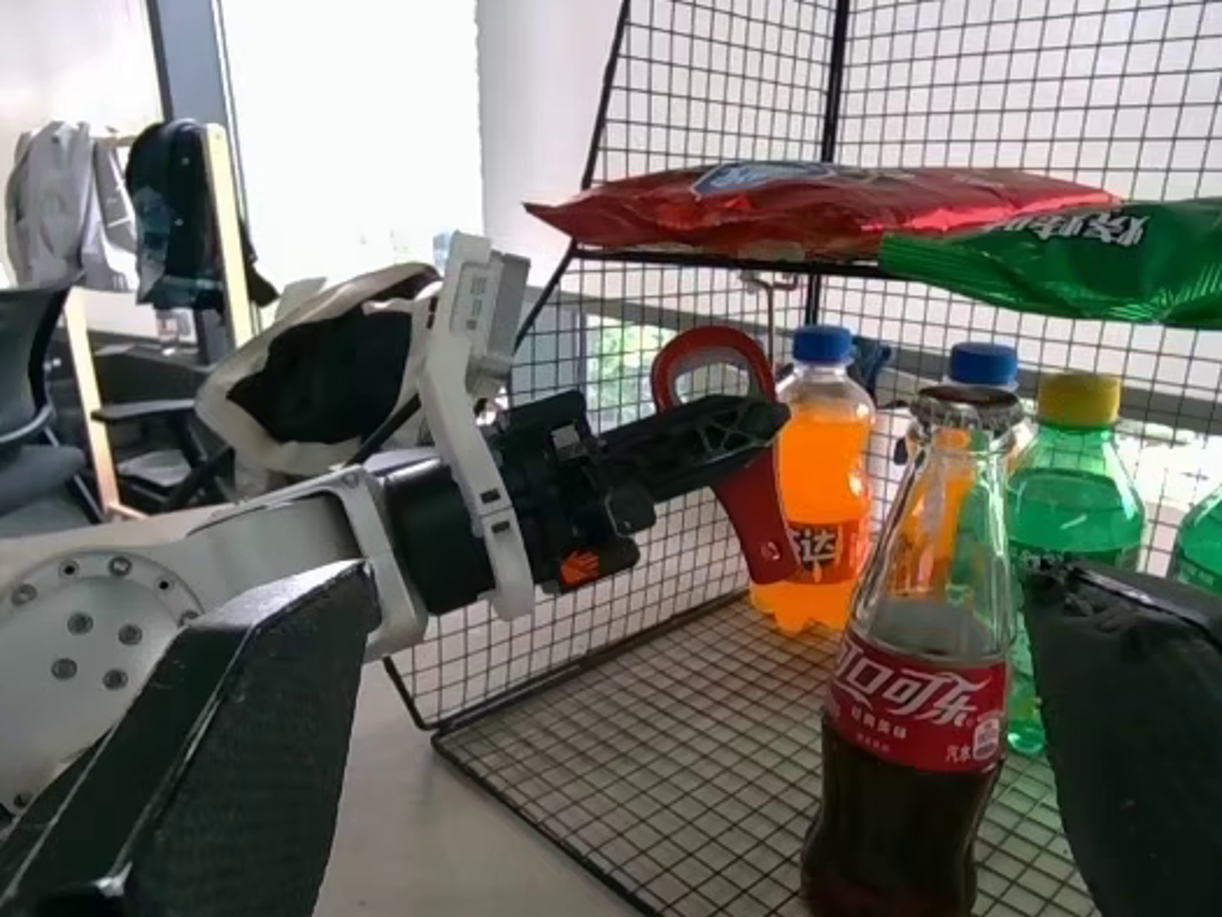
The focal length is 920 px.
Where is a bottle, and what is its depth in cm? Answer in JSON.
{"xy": [920, 690], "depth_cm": 25.3}
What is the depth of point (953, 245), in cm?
24.4
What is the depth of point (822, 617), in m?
0.463
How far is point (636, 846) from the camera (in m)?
0.330
